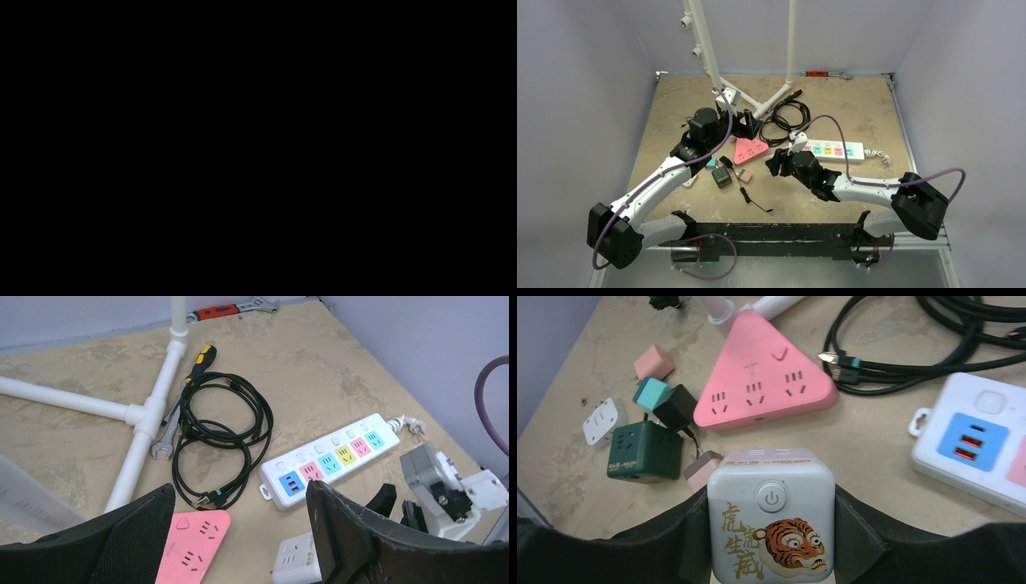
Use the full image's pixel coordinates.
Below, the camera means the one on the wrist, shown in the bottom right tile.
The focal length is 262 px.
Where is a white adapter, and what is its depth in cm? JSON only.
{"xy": [605, 419], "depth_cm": 36.6}
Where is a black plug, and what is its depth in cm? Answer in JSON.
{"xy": [674, 407], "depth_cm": 27.5}
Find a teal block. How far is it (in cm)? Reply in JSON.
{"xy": [650, 393], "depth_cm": 32.8}
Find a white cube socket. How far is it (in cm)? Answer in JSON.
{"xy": [771, 536], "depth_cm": 10.8}
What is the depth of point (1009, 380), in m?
0.20
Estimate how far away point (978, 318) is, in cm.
21.0
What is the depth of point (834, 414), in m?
0.25
